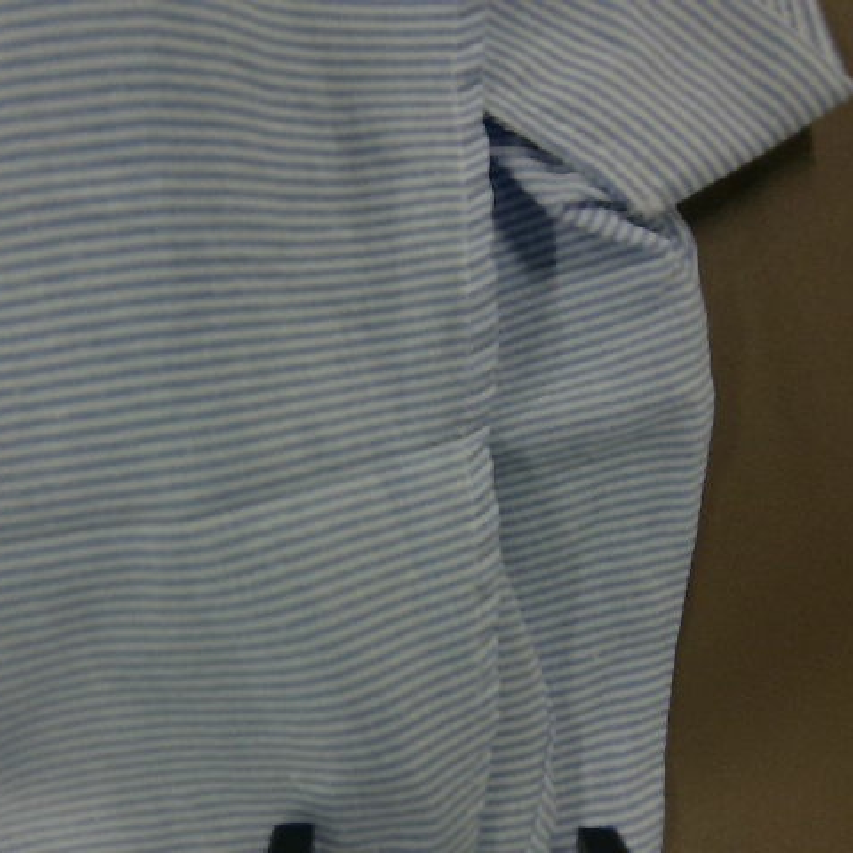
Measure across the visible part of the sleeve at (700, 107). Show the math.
Physical span ~ 6.6 cm
Edge pixels: (487, 107), (832, 107)
Apparent span = 832 - 487 = 345 px
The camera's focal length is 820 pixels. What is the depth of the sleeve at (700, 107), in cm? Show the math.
Distance = focal length * physical span / apparent span = 820 * 6.6 / 345 = 15.7 cm
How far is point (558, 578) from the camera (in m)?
0.163
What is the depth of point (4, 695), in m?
0.133
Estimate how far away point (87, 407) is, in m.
0.125
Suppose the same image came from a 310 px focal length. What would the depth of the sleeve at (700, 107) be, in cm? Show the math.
Distance = focal length * physical span / apparent span = 310 * 6.6 / 345 = 5.9 cm
